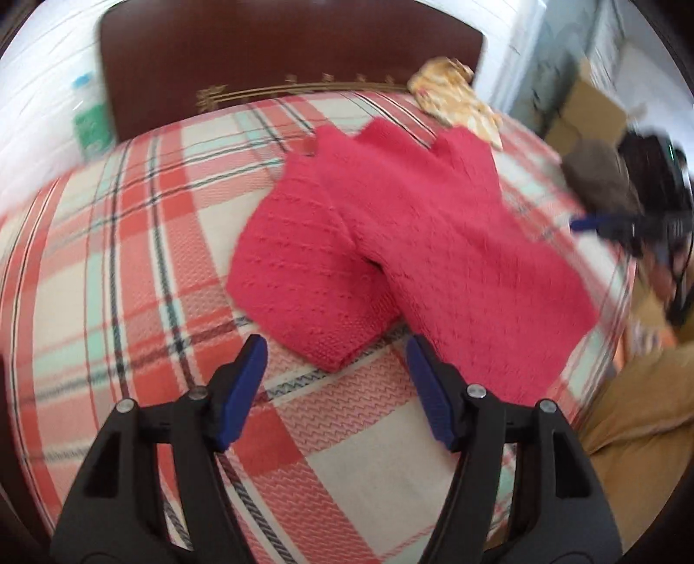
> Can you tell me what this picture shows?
A black gripper with blue-padded fingers hovers over a bed with a checked cover, where a rumpled reddish-pink garment lies, with a second gripper visible at the right.
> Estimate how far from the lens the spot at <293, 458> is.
4.4 in
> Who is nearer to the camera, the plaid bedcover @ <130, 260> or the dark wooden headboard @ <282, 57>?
The plaid bedcover
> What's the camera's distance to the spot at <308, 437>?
4.7 in
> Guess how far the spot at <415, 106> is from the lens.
16.4 in
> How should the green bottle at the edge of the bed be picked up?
Grip it gently around its body, keeping it upright
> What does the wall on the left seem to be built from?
White-painted brick or block
